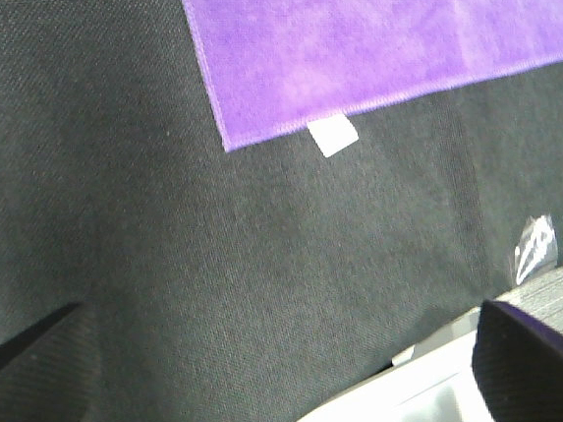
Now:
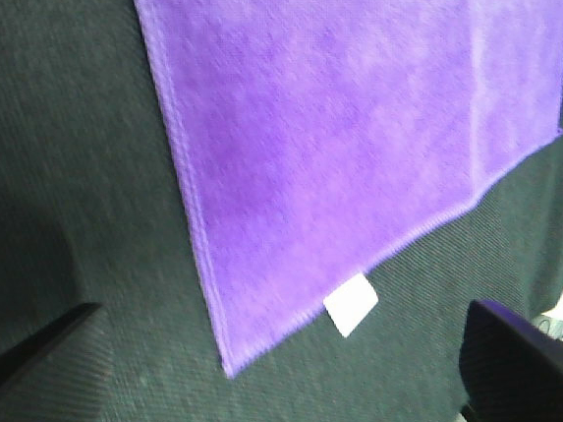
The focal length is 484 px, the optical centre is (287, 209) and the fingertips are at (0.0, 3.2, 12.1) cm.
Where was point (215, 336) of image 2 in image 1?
[216, 123]
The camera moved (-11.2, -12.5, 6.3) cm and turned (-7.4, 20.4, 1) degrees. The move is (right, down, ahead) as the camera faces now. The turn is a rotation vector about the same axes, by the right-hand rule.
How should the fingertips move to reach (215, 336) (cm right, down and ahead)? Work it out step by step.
Same point in image 1: (216, 123)
Lens distortion: small
Corrected for the turn = (216, 123) rotated by (7.4, -20.4, -1) degrees = (12, 43)
Disparity in y = 43 - 336 = -293 px
Pixels from centre = 43 - 209 = -166 px
Depth = (focal length * move down - pixels from centre * move ahead) / disparity = (484 * (-12.5) - (-166) * 6.3) / (-293) = (-6050 - (-1045.8)) / (-293) = -5004.2 / (-293) = 17.1 cm
Right of the camera = (x - centre x) * depth / focal length = (215 - 287) * 17.1 / 484 = -2.5 cm
Down from the camera = (y - centre y) * depth / focal length = (336 - 209) * 17.1 / 484 = 4.5 cm
From the fingertips = (right, down, depth) - fingertips = (-2.5, 4.5, 17.1) - (0.0, 3.2, 12.1) = (-2.5, 1.3, 5.0) cm
Between the fingers? no
